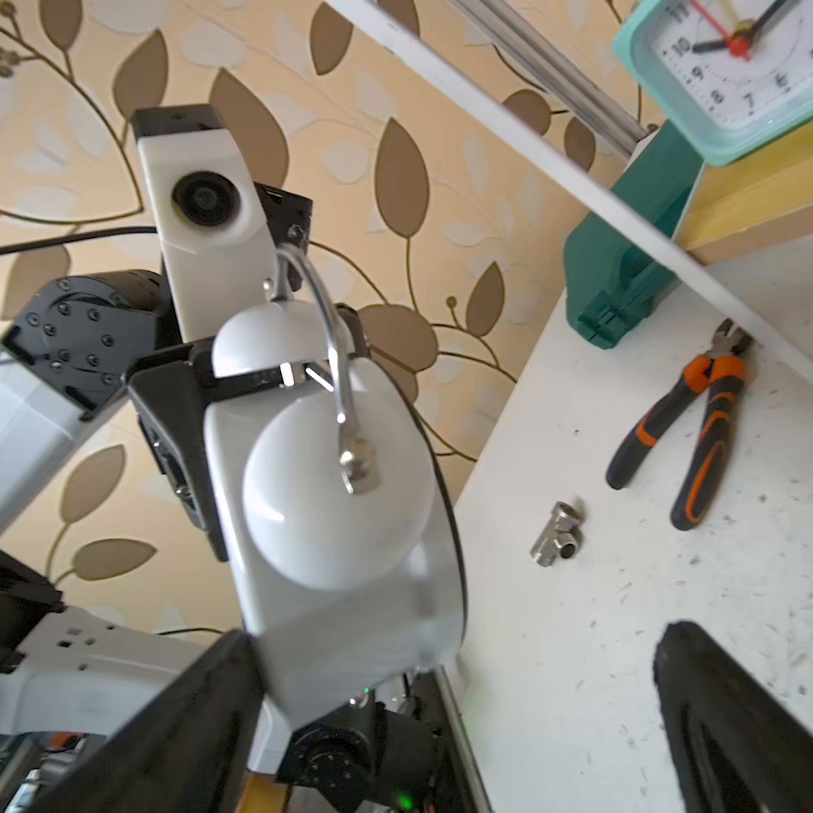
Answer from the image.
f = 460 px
**Question:** Which side of the fingers is the clock at (741, 66) on, and how far over (cm)?
**Answer:** right 8.8 cm

**Question:** In gripper-forward terms, how far away is the clock at (741, 66) from the tips (cm)?
**Answer:** 10.7 cm

**Question:** Along the gripper's own up/down axis, how far is the clock at (741, 66) from the gripper's pointing line (cm)?
**Answer:** up 11.1 cm

